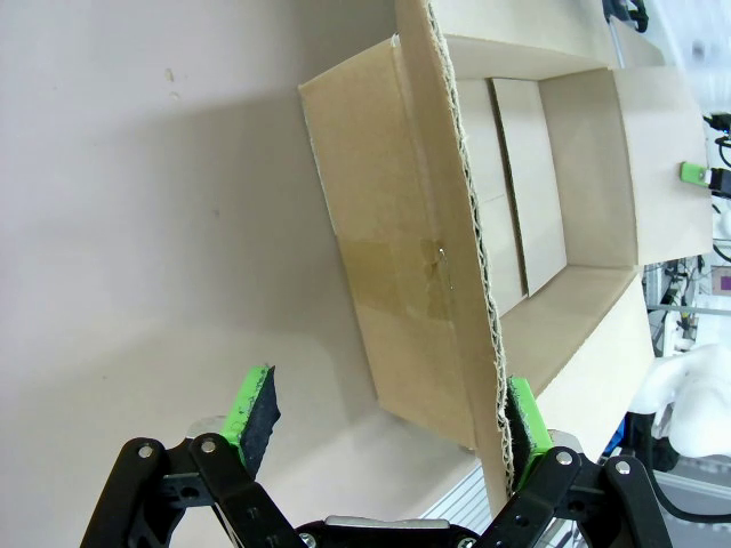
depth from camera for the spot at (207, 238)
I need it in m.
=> It's about 0.240 m away.
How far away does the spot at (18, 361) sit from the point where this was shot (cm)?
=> Roughly 17.1 cm.
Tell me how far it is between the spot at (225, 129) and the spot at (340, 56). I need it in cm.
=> Just about 11.2 cm.
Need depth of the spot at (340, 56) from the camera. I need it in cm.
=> I'd estimate 28.5 cm.
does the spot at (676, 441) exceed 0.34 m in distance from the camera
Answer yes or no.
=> yes
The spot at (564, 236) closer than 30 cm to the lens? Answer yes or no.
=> no
